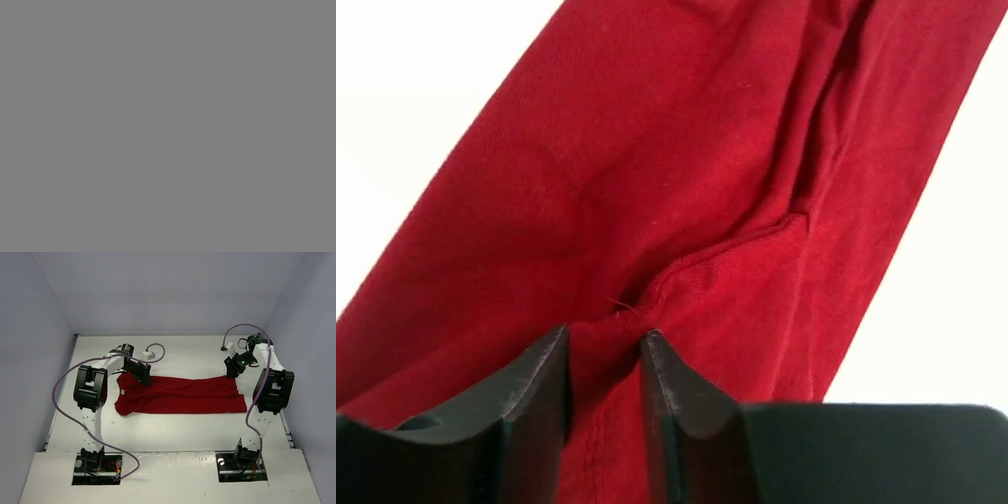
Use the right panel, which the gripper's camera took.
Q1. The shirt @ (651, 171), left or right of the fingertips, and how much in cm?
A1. 1.6 to the right

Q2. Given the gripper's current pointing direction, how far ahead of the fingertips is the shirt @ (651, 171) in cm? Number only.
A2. 6.2

